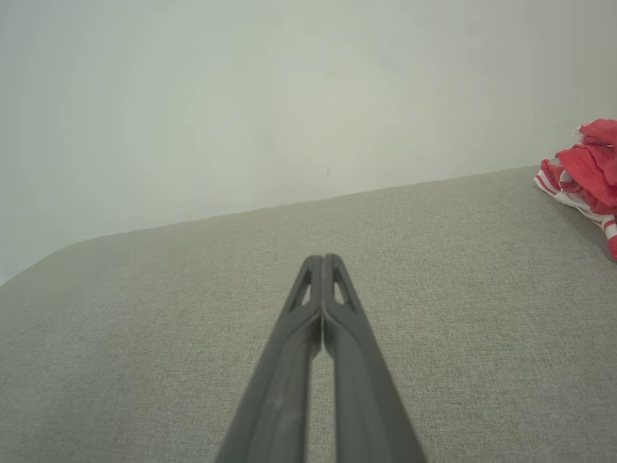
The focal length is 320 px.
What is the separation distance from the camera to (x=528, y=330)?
0.656 feet

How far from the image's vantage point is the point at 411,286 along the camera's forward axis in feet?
0.871

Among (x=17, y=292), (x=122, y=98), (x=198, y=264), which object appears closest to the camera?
(x=198, y=264)

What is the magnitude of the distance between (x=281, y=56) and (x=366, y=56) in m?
0.153

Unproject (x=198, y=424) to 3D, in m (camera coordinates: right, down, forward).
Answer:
(-0.076, 0.134, 0.212)

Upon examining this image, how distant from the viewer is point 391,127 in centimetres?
60.4

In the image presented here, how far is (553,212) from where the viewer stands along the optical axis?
1.019 feet

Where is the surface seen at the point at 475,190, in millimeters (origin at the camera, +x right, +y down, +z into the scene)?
(220, -54, 403)

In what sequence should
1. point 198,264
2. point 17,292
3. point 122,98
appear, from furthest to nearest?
point 122,98 > point 17,292 > point 198,264

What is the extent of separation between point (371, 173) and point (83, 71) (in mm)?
623

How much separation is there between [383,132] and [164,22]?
0.447 m

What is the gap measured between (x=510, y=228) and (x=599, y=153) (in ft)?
0.347

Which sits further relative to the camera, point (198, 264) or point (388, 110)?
point (388, 110)

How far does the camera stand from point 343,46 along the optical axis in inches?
22.28

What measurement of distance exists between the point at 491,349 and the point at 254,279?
0.749ft

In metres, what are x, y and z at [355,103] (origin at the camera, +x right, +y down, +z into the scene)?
(0.089, -0.239, 0.600)

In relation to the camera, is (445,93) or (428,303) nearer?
(428,303)

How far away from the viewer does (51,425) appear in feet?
0.817

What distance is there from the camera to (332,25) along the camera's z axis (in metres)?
0.556

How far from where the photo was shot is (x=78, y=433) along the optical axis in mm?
235

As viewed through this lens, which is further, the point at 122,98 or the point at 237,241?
the point at 122,98

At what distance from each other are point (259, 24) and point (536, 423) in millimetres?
667

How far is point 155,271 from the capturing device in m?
0.413
